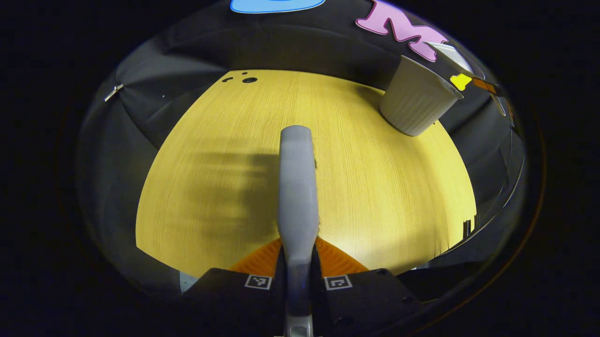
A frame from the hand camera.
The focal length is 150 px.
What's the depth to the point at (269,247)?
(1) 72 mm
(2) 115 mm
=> (2)
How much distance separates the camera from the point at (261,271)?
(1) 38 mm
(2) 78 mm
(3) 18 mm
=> (2)
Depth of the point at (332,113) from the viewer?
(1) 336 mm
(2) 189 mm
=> (1)
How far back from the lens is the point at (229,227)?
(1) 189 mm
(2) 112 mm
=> (1)
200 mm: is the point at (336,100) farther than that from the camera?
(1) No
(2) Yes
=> (2)
